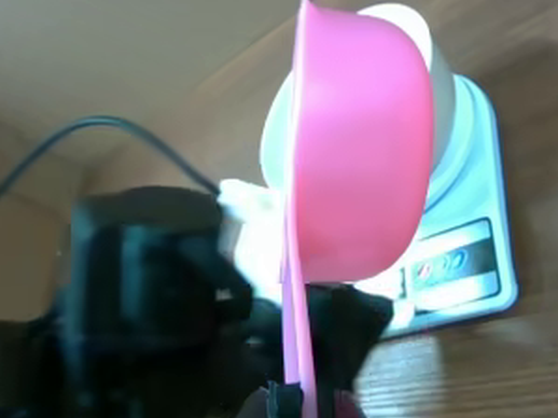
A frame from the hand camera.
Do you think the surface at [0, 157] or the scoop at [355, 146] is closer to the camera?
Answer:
scoop at [355, 146]
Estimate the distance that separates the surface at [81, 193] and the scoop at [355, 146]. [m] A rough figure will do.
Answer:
1.07
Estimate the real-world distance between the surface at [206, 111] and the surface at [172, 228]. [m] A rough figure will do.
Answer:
0.63
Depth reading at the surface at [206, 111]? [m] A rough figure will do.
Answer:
0.87
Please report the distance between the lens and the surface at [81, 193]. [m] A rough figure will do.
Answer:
1.13
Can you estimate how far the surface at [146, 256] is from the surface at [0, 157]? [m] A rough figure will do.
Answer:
0.92
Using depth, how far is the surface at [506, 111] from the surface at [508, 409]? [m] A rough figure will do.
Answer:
0.22
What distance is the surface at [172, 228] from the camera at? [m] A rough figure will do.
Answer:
0.26
